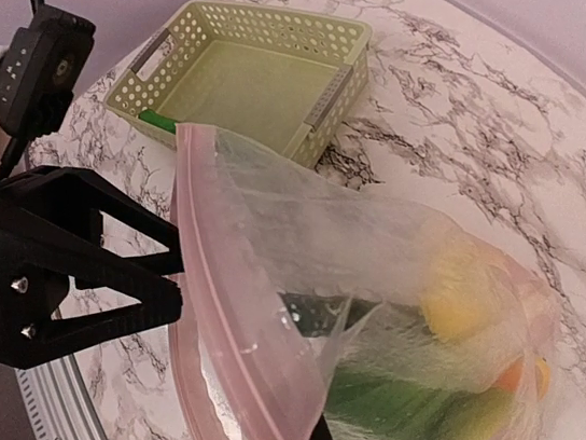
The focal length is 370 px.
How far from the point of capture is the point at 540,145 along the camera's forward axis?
0.340m

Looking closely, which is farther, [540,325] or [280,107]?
[280,107]

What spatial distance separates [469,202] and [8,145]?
0.371 m

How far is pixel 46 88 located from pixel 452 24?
49.4 centimetres

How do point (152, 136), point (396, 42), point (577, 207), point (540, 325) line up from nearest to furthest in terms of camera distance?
point (540, 325) → point (577, 207) → point (396, 42) → point (152, 136)

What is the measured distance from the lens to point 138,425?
346 millimetres

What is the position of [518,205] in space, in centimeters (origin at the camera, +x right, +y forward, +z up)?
(22.7, 32.7, 1.3)

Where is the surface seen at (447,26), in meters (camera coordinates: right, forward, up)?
(0.213, 0.430, 0.261)

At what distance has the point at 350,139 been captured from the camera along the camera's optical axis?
40.5 centimetres

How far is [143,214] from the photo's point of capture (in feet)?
0.574

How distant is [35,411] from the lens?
383 millimetres

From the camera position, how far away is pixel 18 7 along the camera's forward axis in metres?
0.459

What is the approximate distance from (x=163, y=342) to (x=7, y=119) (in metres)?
0.316

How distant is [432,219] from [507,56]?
25.3 centimetres

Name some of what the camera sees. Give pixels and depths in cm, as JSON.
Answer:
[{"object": "green basket", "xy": [250, 78], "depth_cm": 47.7}]

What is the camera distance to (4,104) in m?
0.111

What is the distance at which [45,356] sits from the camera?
0.118 metres

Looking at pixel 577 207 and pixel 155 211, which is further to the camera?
pixel 155 211
